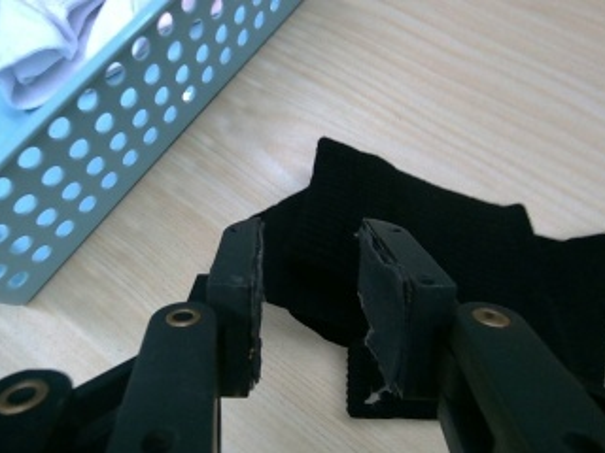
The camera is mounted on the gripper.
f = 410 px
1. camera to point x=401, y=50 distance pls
around 0.247 meters
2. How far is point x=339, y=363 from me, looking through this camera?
around 0.189 meters
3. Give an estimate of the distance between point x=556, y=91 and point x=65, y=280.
around 0.284 meters
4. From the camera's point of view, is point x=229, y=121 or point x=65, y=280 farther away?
point x=229, y=121
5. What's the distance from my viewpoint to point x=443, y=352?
around 0.074 meters
